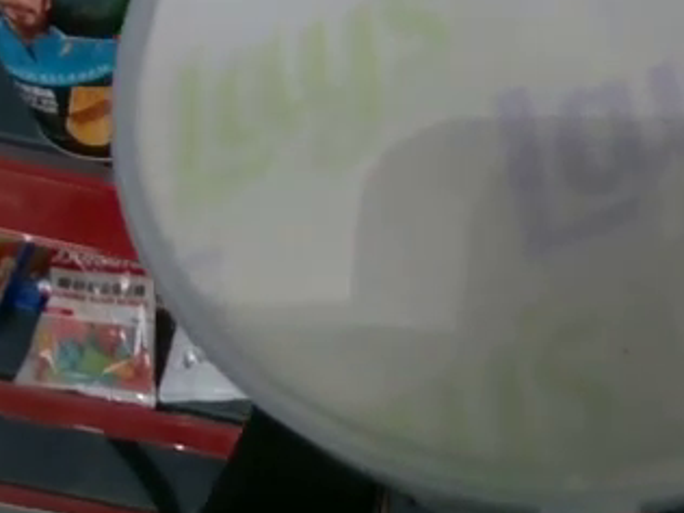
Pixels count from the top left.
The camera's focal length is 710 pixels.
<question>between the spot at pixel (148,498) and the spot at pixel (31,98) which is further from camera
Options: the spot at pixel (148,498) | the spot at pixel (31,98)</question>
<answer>the spot at pixel (148,498)</answer>
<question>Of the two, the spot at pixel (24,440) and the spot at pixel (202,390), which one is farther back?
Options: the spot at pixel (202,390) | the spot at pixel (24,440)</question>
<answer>the spot at pixel (24,440)</answer>
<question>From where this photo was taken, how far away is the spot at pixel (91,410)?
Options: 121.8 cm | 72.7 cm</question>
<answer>72.7 cm</answer>
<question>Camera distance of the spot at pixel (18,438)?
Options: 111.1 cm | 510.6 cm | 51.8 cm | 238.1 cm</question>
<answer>111.1 cm</answer>
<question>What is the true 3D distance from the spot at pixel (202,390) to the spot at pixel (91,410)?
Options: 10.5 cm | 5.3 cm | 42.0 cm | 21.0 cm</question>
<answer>10.5 cm</answer>
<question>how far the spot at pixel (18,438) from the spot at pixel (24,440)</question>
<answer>1.0 cm</answer>
